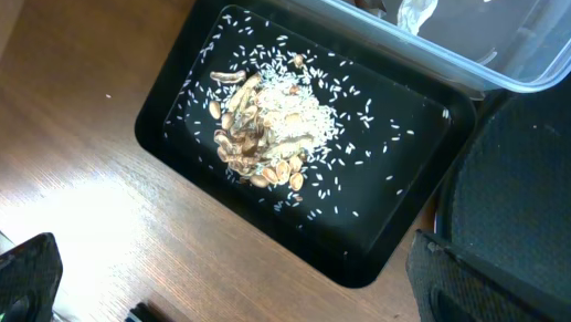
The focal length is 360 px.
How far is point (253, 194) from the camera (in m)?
0.37
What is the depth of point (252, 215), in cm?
36.4
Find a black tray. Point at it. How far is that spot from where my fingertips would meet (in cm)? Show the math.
Where the fingertips would meet: at (233, 251), depth ≈ 9.5 cm
Black tray: at (345, 240), depth ≈ 34.2 cm
Forward = object depth − fingertip depth = 34.2 − 9.5 = 24.7 cm
Right of the fingertips ≈ 10.4 cm
Down from the fingertips ≈ 7.7 cm
Straight-line distance = √(forward² + right² + down²) = √(24.7² + 10.4² + 7.7²) = 27.9 cm
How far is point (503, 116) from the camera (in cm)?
30.1
